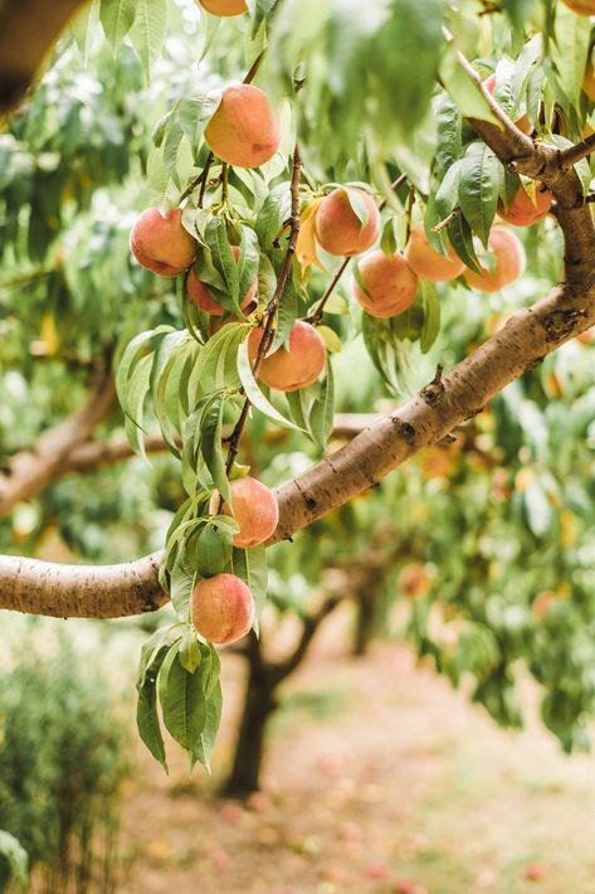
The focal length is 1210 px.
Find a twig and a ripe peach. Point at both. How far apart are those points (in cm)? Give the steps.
Twig: pixel (269, 307), depth ≈ 115.8 cm
Ripe peach: pixel (243, 127), depth ≈ 110.6 cm
Offset in the image plane ≈ 15.9 cm
Depth offset = 115.8 - 110.6 = 5.2 cm
Straight-line distance = sqrt(offset in the image plane^2 + depth offset^2) = sqrt(15.9^2 + 5.2^2) = 16.7 cm
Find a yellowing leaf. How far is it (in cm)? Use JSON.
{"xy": [308, 238], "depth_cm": 129.3}
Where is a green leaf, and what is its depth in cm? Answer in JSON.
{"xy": [215, 446], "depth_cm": 109.5}
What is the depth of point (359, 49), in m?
0.808
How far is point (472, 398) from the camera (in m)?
1.297
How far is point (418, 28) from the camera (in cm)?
81.3
